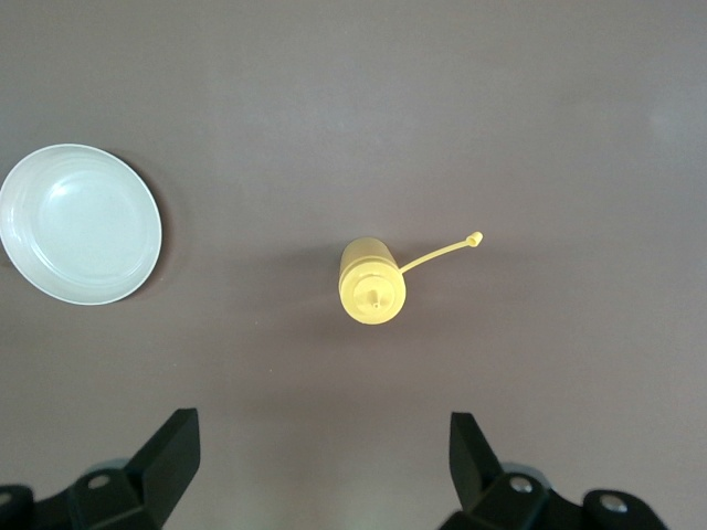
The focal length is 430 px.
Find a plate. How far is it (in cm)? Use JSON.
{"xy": [80, 215], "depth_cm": 53.6}
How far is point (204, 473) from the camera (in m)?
0.619
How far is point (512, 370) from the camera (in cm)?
59.2
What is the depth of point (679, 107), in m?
0.524
